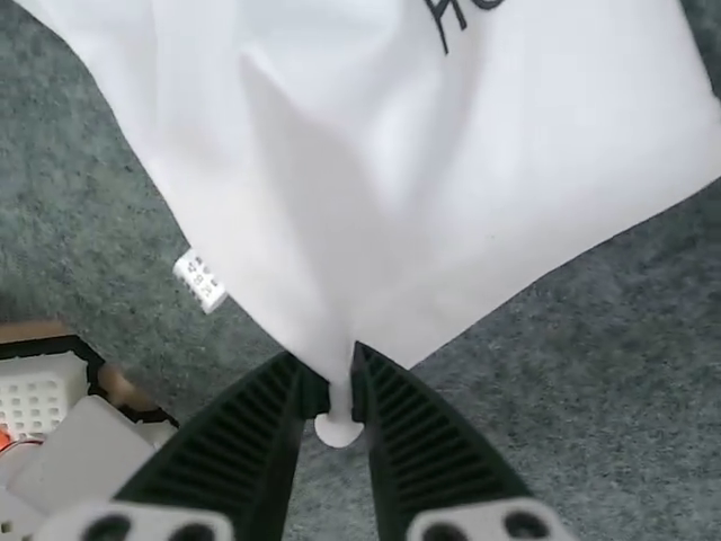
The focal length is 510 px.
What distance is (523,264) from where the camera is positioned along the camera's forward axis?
167mm

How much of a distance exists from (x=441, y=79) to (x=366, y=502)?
212 mm

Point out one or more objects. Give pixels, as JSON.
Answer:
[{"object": "small label", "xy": [202, 281]}]

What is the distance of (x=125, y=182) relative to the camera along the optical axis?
0.614ft

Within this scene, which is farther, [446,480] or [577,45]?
[577,45]

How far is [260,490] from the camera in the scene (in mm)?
85

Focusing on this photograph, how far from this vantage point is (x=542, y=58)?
0.457ft

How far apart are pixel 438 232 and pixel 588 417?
112 millimetres

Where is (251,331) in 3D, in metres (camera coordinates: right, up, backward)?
(-0.050, -0.025, -0.213)

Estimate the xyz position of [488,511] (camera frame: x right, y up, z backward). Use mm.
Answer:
(17, -35, -75)

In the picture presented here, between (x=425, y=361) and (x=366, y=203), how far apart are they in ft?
0.265

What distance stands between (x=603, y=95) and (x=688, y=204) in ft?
0.166

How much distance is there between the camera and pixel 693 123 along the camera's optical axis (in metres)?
0.142

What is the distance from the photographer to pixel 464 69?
0.469ft

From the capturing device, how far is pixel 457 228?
16.3 centimetres

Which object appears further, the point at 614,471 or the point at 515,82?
the point at 614,471

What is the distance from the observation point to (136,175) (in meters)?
0.185

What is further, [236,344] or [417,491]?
[236,344]
